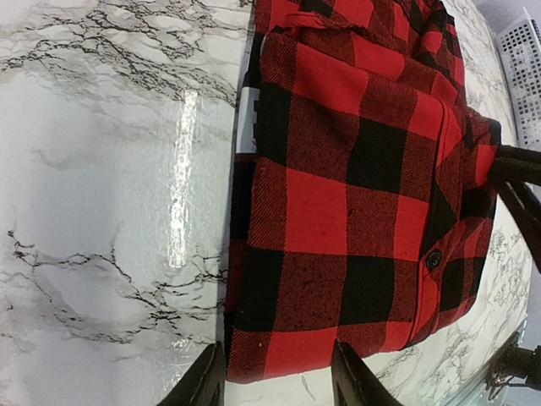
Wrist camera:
Q1. the 3d offset from hand to the cloth @ (x=361, y=228) in hand frame
A1. Right 4.6cm, up 1.3cm, forward 7.3cm

